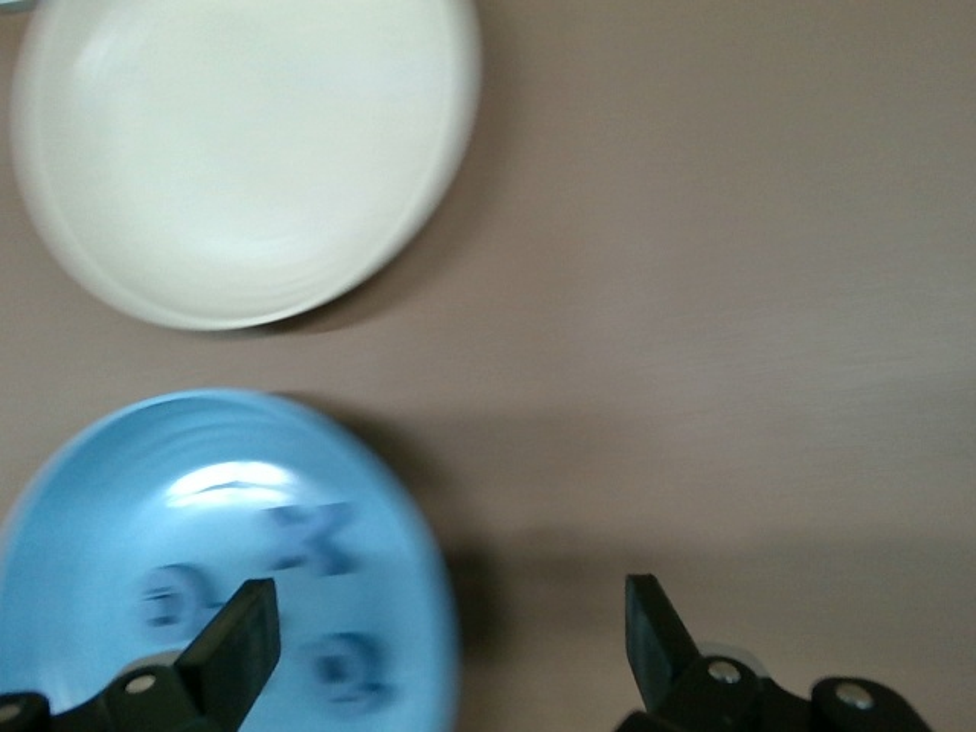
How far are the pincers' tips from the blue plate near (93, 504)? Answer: 17.8 cm
